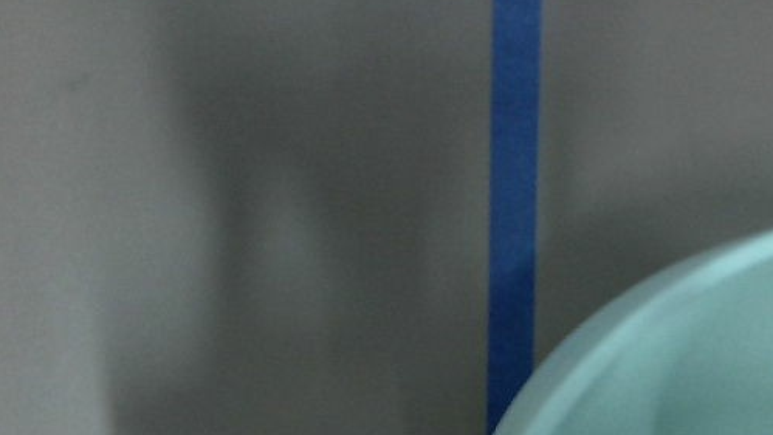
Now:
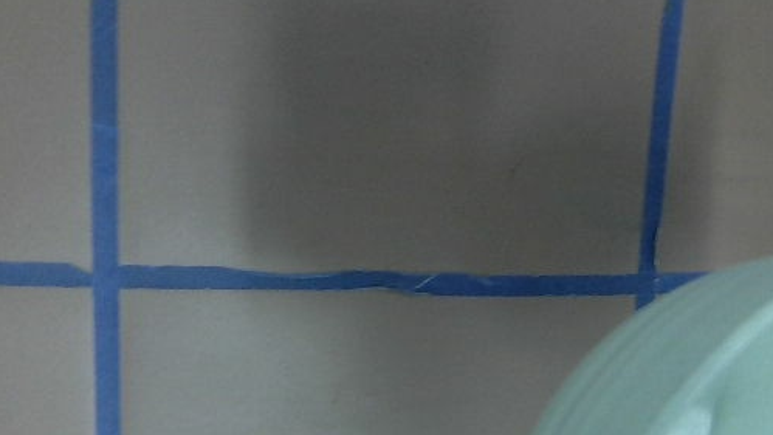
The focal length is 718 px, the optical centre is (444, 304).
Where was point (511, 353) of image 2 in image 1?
out of view
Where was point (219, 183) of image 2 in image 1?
out of view
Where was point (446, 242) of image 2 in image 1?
out of view
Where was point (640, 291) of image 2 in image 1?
out of view
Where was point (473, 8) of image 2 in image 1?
out of view
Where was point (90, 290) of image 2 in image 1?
out of view
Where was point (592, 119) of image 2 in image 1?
out of view
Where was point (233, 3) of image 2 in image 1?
out of view
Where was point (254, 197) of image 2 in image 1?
out of view
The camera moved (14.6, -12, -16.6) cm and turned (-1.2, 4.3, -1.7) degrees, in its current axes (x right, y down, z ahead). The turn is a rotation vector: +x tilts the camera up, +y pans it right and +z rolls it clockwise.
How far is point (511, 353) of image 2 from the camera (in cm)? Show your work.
In image 1: out of view, so can't triangulate
Depth by eye ≈ 34.1 cm
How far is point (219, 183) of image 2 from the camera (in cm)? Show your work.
In image 1: out of view, so can't triangulate
Depth by eye ≈ 30.0 cm
